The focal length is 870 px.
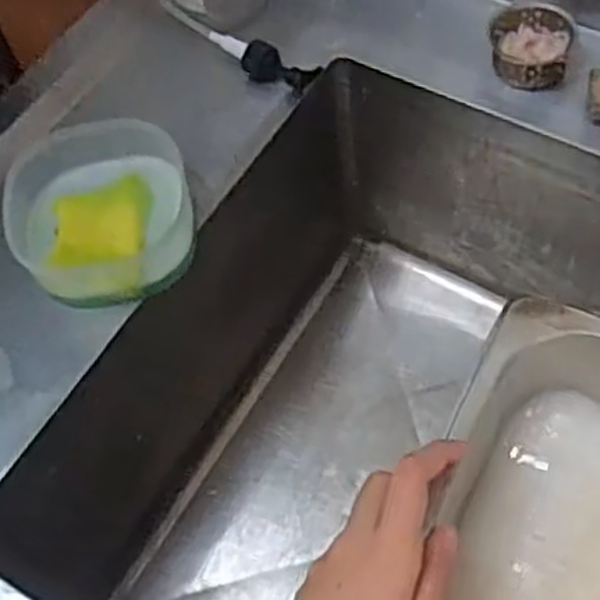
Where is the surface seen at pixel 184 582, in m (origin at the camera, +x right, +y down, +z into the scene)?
(-0.110, 0.271, 0.861)

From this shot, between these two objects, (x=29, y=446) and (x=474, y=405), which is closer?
(x=474, y=405)

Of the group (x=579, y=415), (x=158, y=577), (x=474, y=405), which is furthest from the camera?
(x=158, y=577)

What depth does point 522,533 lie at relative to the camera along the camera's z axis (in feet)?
1.58

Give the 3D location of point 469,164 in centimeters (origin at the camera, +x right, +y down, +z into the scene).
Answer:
(16.1, -12.8, 81.0)

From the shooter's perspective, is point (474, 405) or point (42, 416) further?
point (42, 416)

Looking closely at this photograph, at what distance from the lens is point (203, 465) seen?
0.89 metres

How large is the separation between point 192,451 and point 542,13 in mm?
529

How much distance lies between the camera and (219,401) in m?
0.88

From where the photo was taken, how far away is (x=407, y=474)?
1.339ft

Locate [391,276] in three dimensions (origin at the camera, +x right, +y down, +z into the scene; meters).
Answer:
(0.103, -0.027, 0.965)

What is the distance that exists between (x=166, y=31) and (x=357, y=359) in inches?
15.74

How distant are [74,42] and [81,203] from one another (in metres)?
0.19

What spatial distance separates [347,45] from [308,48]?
0.115 ft

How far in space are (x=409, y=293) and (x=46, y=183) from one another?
43.9 centimetres

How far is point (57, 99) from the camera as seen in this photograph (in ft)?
2.47

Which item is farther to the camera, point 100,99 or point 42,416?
point 100,99

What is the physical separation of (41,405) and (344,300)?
40.8 cm

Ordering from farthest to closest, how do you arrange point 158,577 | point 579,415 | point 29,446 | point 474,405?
point 158,577
point 29,446
point 579,415
point 474,405

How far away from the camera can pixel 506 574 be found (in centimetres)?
47.1

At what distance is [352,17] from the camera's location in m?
0.79

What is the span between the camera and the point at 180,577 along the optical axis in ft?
2.83

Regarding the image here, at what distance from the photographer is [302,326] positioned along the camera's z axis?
0.95m
